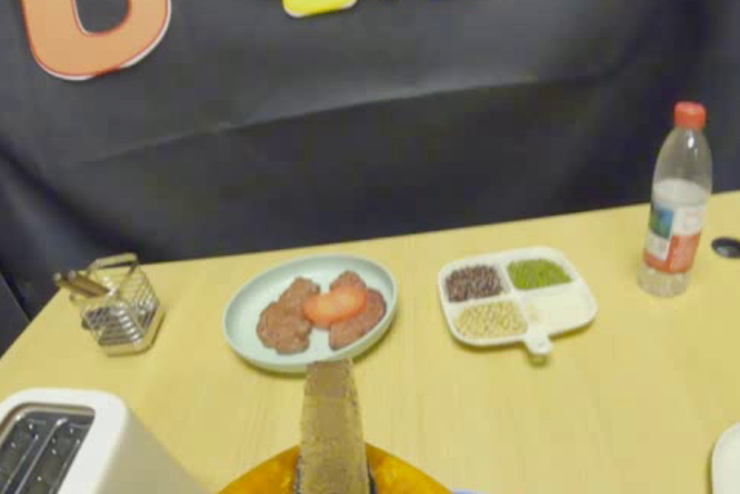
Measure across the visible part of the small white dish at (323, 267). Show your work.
True span ~ 20.5 cm
Edge pixels: (225, 337), (396, 287)
Span in the image = sqrt((396 - 225)**2 + (337 - 287)**2) = 178 px
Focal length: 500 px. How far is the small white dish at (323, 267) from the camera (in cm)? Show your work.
Depth = focal length * true span / span in the image = 500 * 20.5 / 178 = 57.6 cm
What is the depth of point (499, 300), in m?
0.507
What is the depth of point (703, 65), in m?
0.645
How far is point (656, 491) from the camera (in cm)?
26.9
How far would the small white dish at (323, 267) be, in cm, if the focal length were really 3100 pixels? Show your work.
Depth = focal length * true span / span in the image = 3100 * 20.5 / 178 = 357.0 cm
